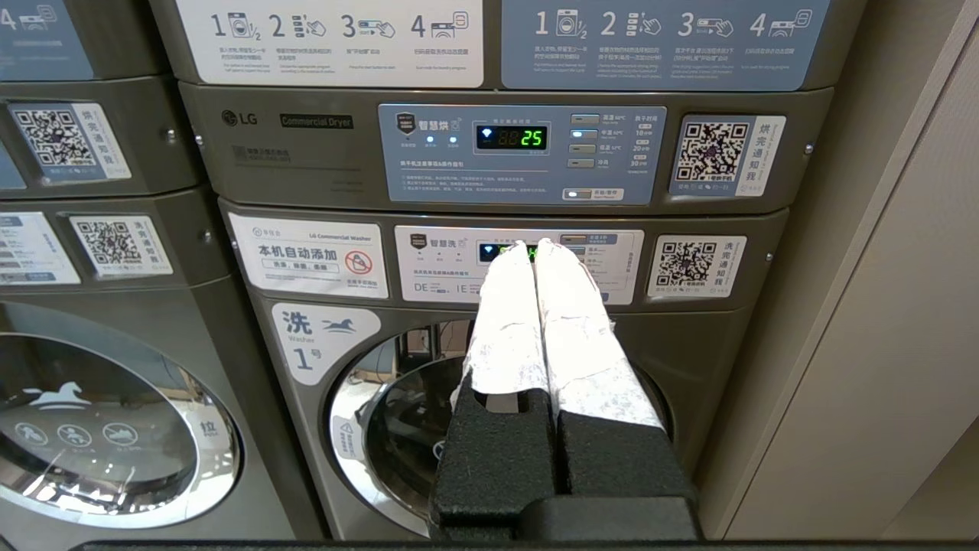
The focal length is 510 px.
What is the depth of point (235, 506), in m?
0.96
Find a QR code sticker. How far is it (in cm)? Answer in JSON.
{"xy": [715, 140], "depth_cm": 50.8}
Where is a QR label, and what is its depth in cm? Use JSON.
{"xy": [694, 259], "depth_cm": 58.9}
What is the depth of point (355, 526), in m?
0.95
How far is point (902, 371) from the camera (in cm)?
63.3
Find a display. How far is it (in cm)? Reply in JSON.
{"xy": [494, 136], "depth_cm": 50.4}
